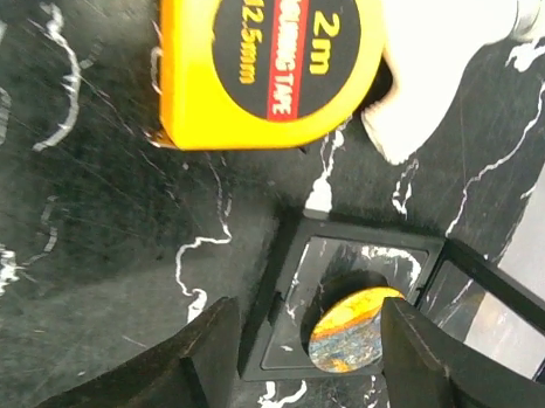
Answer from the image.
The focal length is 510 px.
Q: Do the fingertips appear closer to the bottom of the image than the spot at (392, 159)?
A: Yes.
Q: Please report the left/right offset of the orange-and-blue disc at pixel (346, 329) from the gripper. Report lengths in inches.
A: Probably 0.8 in right.
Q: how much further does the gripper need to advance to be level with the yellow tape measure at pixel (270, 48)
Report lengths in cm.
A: The yellow tape measure at pixel (270, 48) is 3.2 cm ahead.
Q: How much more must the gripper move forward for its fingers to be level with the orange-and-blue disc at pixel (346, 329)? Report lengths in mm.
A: Close to 17 mm.
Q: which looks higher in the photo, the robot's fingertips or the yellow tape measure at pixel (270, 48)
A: In the photo, the yellow tape measure at pixel (270, 48) appears higher than the robot's fingertips.
